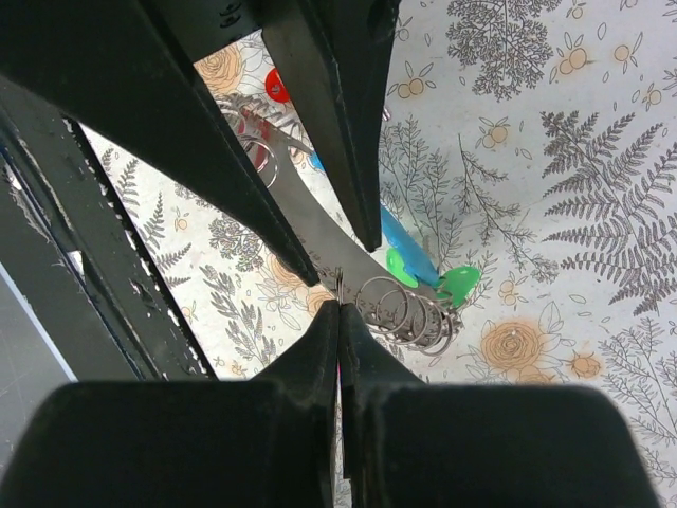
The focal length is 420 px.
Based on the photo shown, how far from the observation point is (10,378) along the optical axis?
382 mm

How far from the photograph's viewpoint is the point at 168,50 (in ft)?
0.201

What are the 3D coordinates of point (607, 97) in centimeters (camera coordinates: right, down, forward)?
(16.1, -9.7, 24.8)

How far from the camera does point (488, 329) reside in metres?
0.304

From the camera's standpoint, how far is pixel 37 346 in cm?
36.4

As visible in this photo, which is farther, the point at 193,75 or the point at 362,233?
the point at 362,233

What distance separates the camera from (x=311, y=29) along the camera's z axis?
0.260 ft

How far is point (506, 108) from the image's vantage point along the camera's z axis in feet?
0.844

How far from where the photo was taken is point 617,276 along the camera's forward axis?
28.0cm

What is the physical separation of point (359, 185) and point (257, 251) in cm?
20.5

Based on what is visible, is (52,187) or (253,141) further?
(52,187)

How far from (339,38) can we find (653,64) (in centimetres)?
25.3

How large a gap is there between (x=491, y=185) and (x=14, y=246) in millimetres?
370

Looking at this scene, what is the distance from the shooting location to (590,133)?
0.837 ft

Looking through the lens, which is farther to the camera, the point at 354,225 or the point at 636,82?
the point at 636,82

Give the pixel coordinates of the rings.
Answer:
(407, 311)

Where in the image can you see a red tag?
(277, 86)

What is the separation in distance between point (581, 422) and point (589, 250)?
28.7cm

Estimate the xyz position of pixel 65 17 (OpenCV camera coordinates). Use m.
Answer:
(-0.034, -0.029, 0.050)
